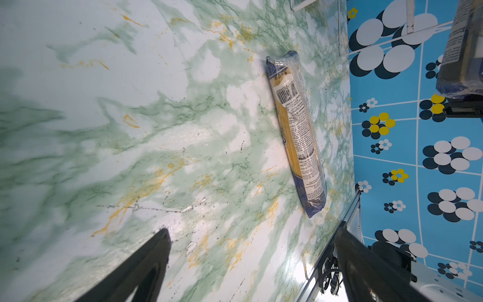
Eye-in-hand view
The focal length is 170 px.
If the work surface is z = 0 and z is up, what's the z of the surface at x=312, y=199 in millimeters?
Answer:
24
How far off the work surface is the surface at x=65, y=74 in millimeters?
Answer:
0
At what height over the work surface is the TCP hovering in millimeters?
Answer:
89
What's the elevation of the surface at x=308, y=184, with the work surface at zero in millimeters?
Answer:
26
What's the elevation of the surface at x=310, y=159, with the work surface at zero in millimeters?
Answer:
35
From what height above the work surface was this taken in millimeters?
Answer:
154
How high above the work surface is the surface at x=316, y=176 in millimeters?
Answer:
35
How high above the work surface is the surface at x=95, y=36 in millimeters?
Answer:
0
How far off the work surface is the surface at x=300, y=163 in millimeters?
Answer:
24
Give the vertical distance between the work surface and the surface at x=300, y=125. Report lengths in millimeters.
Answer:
35
